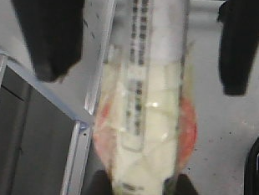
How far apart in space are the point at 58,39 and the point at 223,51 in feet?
0.12

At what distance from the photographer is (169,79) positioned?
0.09 m

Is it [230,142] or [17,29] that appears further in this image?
[230,142]

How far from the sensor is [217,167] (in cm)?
102.3

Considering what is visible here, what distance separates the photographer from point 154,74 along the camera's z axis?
88 mm

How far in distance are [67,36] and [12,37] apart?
0.33m

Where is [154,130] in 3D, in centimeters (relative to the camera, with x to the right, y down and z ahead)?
(0.5, 0.7, 9.1)

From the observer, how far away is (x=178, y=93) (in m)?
0.09

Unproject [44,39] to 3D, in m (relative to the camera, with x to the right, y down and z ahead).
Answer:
(-0.018, -0.012, 0.088)

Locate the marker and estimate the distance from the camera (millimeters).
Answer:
(154, 28), 85 millimeters

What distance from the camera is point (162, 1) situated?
0.08 meters

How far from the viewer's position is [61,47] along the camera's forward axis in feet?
0.30

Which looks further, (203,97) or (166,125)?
(203,97)

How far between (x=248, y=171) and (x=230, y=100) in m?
0.22

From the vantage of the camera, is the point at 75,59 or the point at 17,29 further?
the point at 17,29

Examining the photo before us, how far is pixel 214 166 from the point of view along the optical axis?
3.363 ft

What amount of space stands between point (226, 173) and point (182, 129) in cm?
95.8

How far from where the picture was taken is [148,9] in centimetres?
8.5
